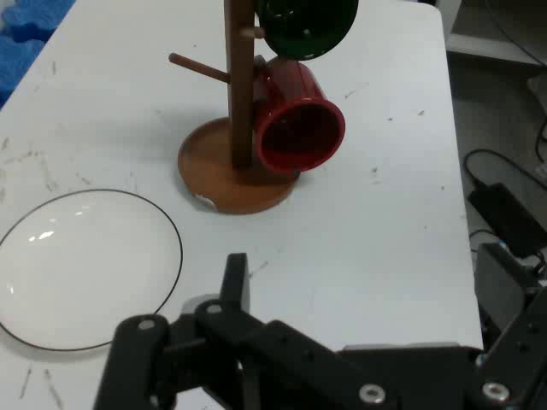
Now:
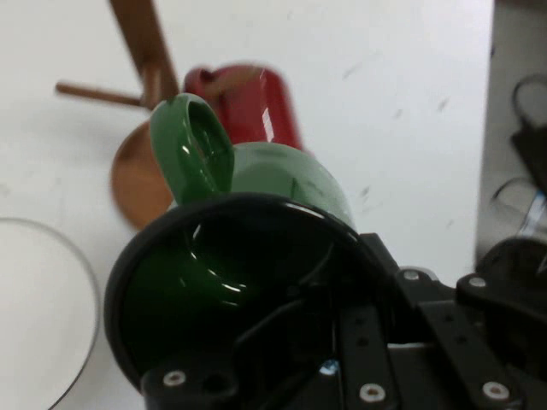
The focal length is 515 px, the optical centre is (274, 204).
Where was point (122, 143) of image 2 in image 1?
[185, 140]
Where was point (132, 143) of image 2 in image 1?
[191, 141]
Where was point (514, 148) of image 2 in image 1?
[473, 205]
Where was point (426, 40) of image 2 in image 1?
[400, 75]
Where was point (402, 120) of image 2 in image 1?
[393, 124]
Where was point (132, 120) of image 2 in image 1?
[186, 131]
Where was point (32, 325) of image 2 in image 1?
[123, 269]
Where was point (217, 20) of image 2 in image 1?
hidden
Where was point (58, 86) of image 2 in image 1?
[170, 57]
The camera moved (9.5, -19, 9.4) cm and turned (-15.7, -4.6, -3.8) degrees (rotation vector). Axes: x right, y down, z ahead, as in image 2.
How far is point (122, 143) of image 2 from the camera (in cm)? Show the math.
In image 1: (185, 140)
Lens distortion: small
Without the rotation = (185, 140) rotated by (15.7, 4.6, 3.8) degrees = (232, -16)
Parallax in y = -16 − 143 = -159 px
Pixels from centre = -16 − 204 = -220 px
Depth = (focal length × move down − pixels from centre × move ahead) / parallax = (515 × (-19) − (-220) × 9.4) / (-159) = (-9785 − (-2068)) / (-159) = -7717 / (-159) = 48.5 cm
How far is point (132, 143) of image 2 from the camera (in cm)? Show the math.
In image 1: (191, 141)
Lens distortion: small
Without the rotation = (191, 141) rotated by (15.7, 4.6, 3.8) degrees = (238, -14)
Parallax in y = -14 − 143 = -157 px
Pixels from centre = -14 − 204 = -218 px
Depth = (focal length × move down − pixels from centre × move ahead) / parallax = (515 × (-19) − (-218) × 9.4) / (-157) = (-9785 − (-2049.2)) / (-157) = -7735.8 / (-157) = 49.3 cm
